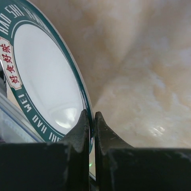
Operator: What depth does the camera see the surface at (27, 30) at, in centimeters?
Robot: ~16.4 cm.
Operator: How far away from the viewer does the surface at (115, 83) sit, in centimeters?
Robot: ~16.3 cm.
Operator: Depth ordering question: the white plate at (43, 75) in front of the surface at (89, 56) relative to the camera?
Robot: No.
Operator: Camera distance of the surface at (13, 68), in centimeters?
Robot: ~21.0 cm.
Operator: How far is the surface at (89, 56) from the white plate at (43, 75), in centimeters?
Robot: ~7.1 cm.
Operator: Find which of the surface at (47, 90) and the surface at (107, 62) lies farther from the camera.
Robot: The surface at (47, 90).
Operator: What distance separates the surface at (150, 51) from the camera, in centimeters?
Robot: ~12.6 cm.
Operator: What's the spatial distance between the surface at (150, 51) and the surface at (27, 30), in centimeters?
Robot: ~12.8 cm.
